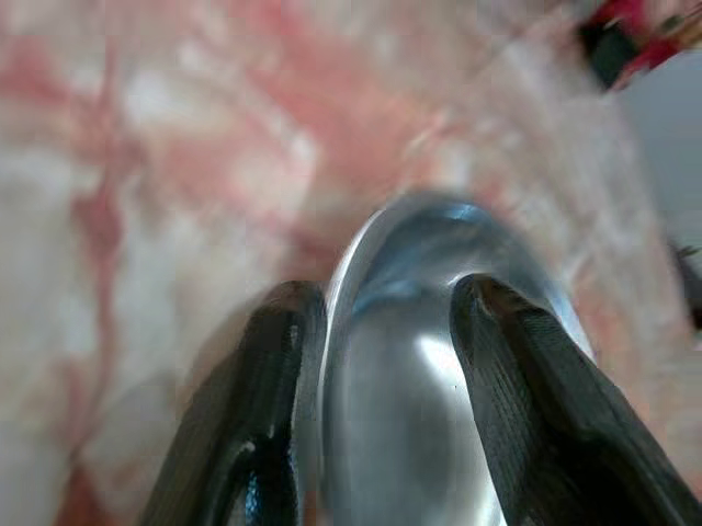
I'd like to know which is nearer the camera: the spot at 145,363 or the spot at 444,484.
=> Should be the spot at 145,363.
Between the spot at 104,175 and the spot at 618,356, what's closest to the camera?
=> Looks like the spot at 104,175.
Is the spot at 191,156 at less than 9 cm from the camera? Write 1 for yes and 0 for no.
=> 0
In this picture, how far from the camera is the spot at 37,87?
=> I'd say 13.5 cm.
Estimate the camera's range to the spot at 442,467.
=> It's 16.1 cm away.
The spot at 104,175 from the spot at 191,156, distance?
=> It's about 3.2 cm.
need distance the spot at 37,87 to the spot at 618,356
=> Estimated: 38.4 cm.
Find the distance between the spot at 444,484 and the spot at 145,363.
=> They're about 11.0 cm apart.
